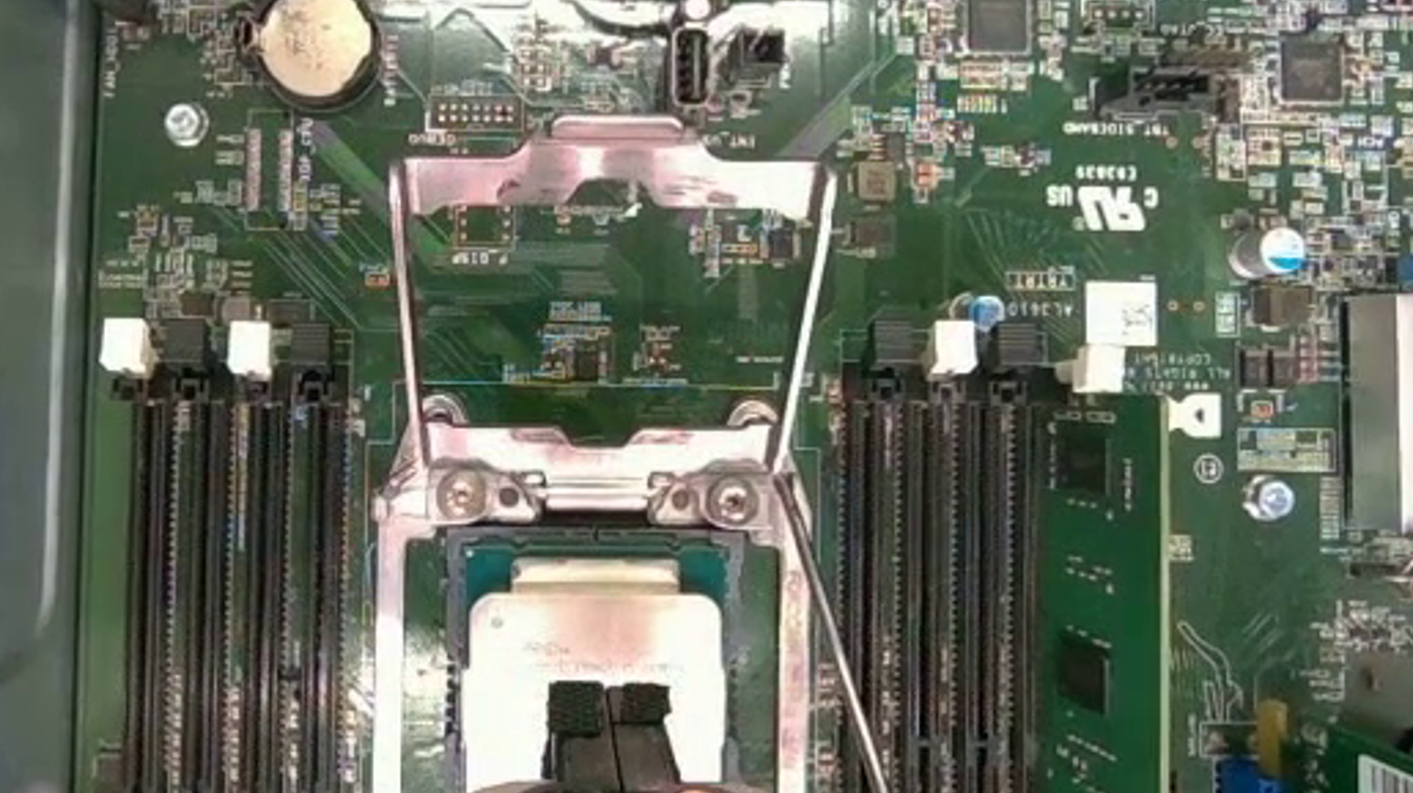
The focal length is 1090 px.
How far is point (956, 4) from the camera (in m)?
0.20
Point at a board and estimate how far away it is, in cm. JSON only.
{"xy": [1052, 119], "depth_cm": 19.6}
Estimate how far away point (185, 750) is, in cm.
18.7
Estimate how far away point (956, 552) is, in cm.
18.9
